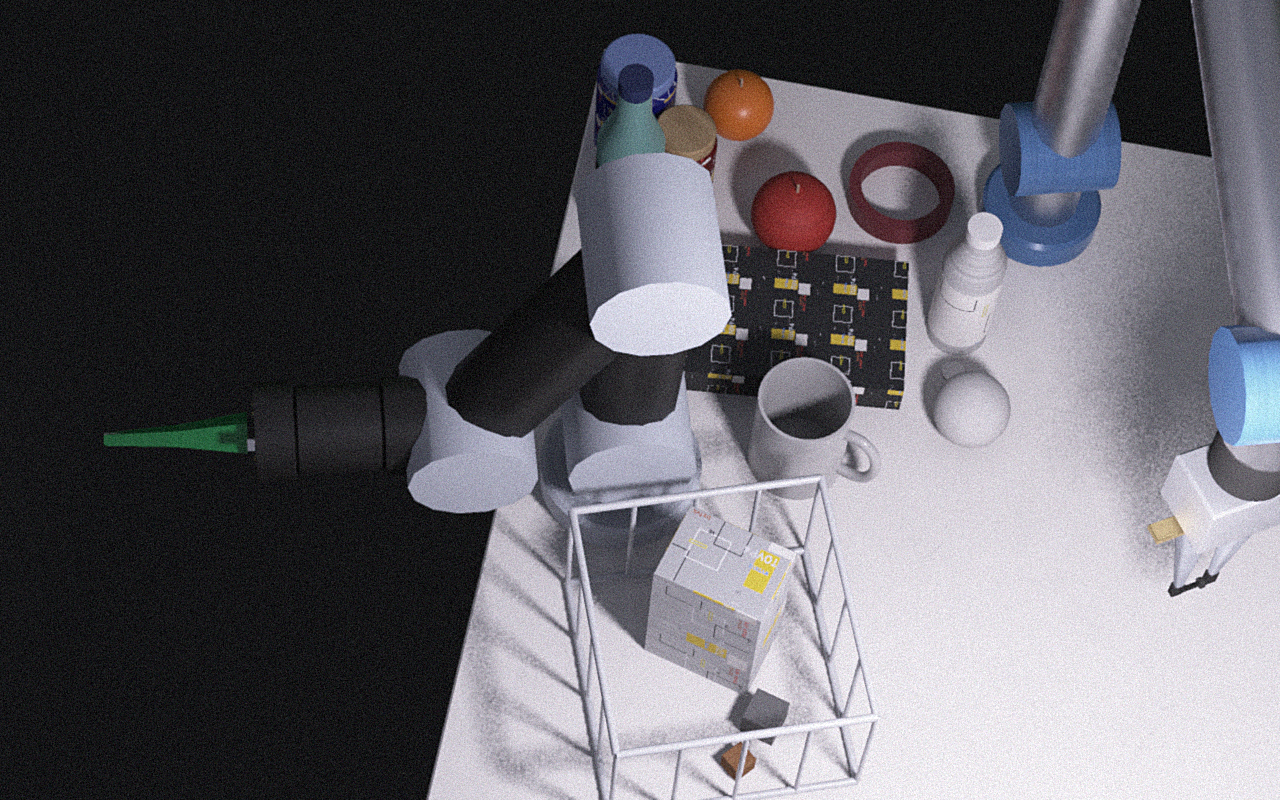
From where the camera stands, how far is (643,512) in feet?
7.864

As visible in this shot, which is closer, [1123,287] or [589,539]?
[589,539]

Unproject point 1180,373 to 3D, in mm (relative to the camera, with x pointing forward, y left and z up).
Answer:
(2531, -488, 24)

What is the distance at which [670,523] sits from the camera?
7.887 feet

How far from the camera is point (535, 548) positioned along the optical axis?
7.921 ft

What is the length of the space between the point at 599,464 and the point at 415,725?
3.054 ft

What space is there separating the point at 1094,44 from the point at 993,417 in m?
0.335

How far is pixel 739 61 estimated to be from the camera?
362.1 cm

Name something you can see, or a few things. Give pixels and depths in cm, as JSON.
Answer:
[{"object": "ball", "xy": [971, 409], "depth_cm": 242.9}]

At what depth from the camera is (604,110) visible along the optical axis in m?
2.540

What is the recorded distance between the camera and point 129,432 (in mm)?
2297

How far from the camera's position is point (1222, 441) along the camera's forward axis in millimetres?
2008

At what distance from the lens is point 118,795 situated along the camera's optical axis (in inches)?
121.71

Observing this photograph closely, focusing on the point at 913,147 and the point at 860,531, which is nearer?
the point at 860,531

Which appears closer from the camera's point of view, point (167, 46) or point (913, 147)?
point (913, 147)

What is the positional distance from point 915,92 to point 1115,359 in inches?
44.71

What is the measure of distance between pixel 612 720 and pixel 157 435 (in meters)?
0.444

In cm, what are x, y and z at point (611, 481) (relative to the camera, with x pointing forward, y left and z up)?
(232.8, 2.4, -6.8)
